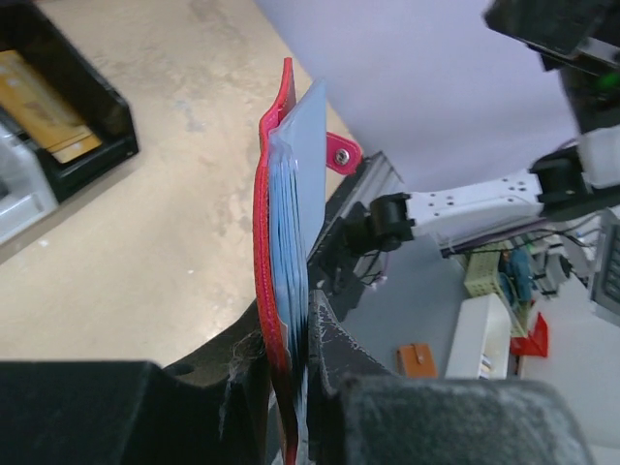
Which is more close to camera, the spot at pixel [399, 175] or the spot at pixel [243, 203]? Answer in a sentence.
It's the spot at pixel [243, 203].
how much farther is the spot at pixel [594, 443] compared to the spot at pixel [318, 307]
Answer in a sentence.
The gap is 2.068 m.
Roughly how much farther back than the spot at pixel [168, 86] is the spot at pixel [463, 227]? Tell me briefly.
By about 0.381 m.
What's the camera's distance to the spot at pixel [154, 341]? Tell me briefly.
Maybe 0.439 m.
